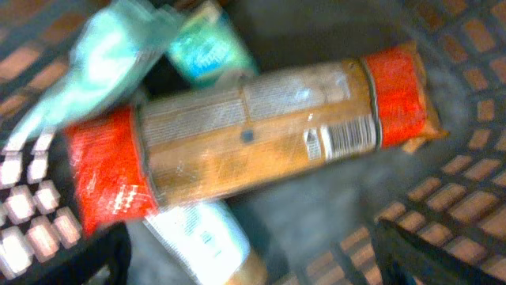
<question>Tell me whether the teal packet @ x=208, y=54 is left or right of the end effector. Return JSON.</question>
<answer>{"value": "left"}</answer>
<question>In the approach direction, what's the distance between the fingertips and the teal packet @ x=208, y=54? In cm, please. Return JSON.</question>
<answer>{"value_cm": 14}</answer>
<question>In the wrist-mounted camera's picture, how far above or below the tool's aim does the teal packet @ x=208, y=54 appear? In cm, please. Return JSON. Count down as positive.</question>
<answer>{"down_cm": -5}</answer>
